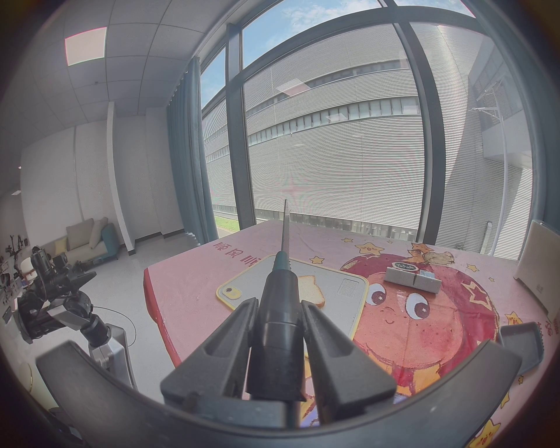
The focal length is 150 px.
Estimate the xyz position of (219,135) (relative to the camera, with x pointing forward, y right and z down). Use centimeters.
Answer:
(153.2, -68.4, -101.9)

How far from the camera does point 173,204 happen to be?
2760mm

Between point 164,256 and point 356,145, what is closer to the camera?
point 356,145

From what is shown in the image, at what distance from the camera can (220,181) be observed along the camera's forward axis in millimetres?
1805

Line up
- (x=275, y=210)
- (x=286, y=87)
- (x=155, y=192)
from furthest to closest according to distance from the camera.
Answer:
(x=155, y=192)
(x=275, y=210)
(x=286, y=87)

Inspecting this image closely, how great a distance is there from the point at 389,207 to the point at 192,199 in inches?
83.41

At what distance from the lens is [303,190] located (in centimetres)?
109.8

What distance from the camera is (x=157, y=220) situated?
2635mm

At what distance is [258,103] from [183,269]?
54.73 inches

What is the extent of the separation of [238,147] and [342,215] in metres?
1.07

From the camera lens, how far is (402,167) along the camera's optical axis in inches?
24.95

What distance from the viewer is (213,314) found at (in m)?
0.22

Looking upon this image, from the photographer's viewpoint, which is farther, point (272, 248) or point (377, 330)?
point (272, 248)

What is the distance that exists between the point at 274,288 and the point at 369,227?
0.96 meters

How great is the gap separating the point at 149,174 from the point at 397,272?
3582 mm

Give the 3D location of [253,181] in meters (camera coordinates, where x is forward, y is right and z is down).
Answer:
(1.447, -0.255, -0.409)

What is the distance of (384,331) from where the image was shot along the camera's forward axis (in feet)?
0.53

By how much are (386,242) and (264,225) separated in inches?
19.16

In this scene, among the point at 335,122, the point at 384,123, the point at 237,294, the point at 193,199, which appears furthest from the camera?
the point at 193,199

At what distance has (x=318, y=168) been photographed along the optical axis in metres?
0.97

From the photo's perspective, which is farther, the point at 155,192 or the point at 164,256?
the point at 155,192

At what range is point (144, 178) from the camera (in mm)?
2277

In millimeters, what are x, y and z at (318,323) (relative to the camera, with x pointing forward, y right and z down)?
(60, 18, 45)
